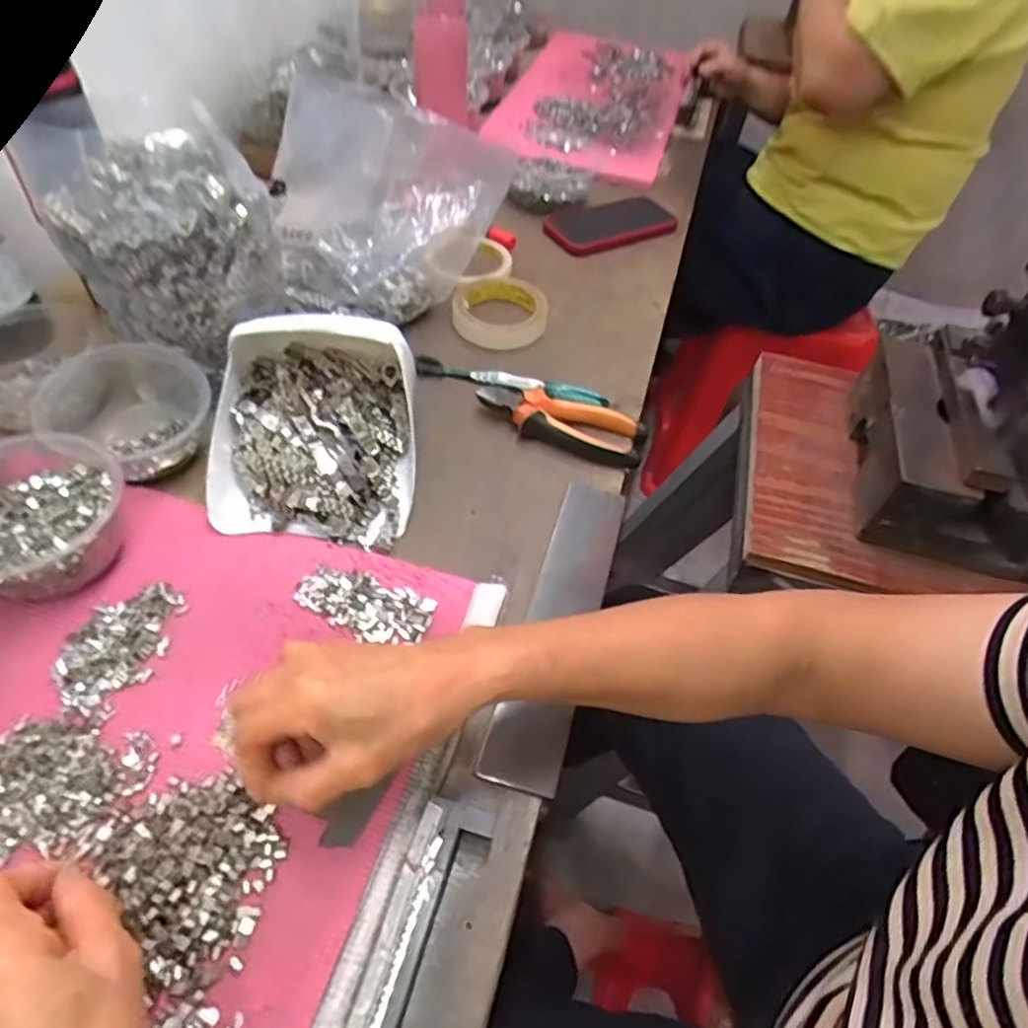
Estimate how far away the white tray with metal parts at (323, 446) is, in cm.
50.8
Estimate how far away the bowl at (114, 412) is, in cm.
51.2
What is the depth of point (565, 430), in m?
0.570
